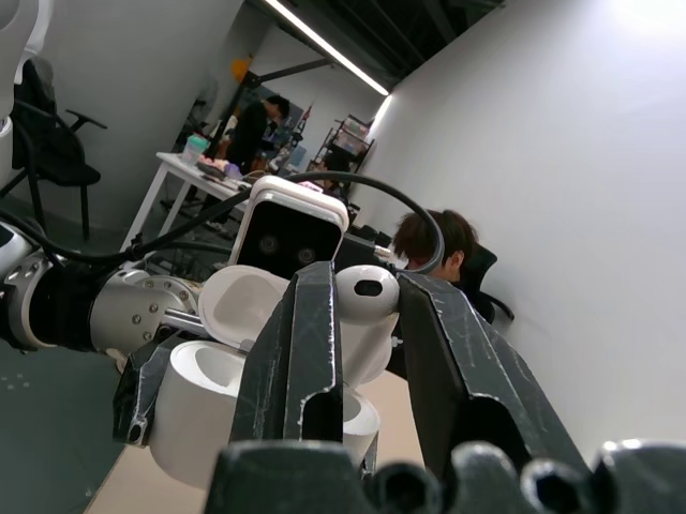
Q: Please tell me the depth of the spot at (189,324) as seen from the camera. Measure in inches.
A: 6.4
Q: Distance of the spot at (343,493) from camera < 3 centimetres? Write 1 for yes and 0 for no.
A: 0
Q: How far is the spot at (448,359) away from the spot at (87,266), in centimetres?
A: 27.2
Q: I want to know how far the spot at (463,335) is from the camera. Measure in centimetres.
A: 6.8
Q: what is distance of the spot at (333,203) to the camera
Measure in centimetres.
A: 19.5
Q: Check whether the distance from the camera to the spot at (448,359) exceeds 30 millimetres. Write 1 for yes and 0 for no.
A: 1
